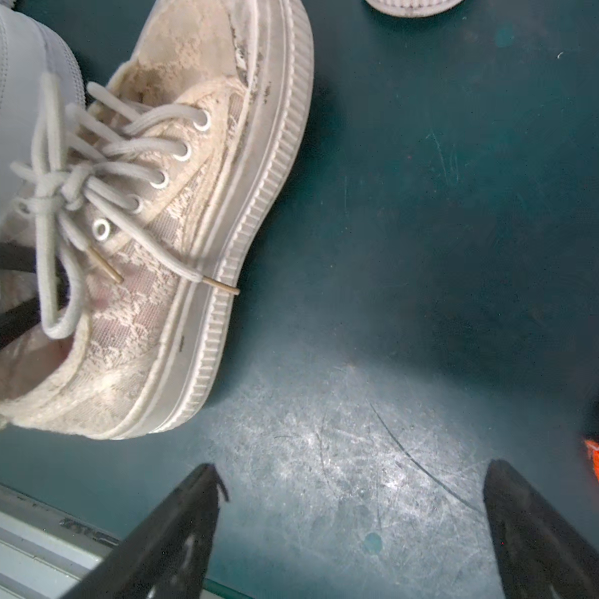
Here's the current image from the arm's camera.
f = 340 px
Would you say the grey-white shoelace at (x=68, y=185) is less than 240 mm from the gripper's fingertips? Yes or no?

Yes

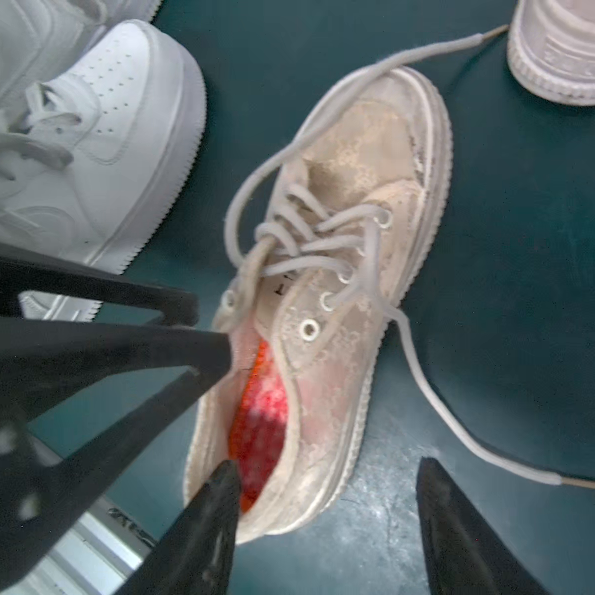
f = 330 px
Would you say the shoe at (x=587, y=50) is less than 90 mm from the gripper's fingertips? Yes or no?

No

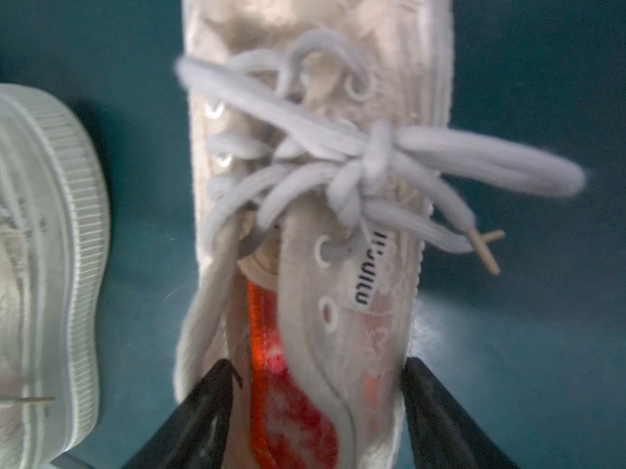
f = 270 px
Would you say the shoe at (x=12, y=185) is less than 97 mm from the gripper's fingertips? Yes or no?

No

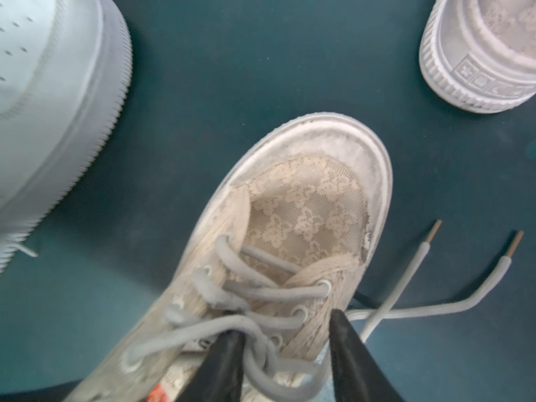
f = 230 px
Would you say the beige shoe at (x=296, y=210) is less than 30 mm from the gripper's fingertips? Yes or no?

No

